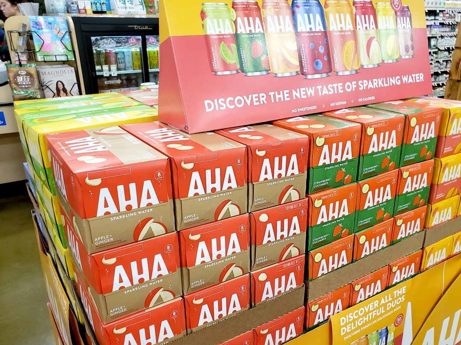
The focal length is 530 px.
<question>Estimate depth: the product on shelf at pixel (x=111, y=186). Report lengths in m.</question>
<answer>About 0.757 m.</answer>
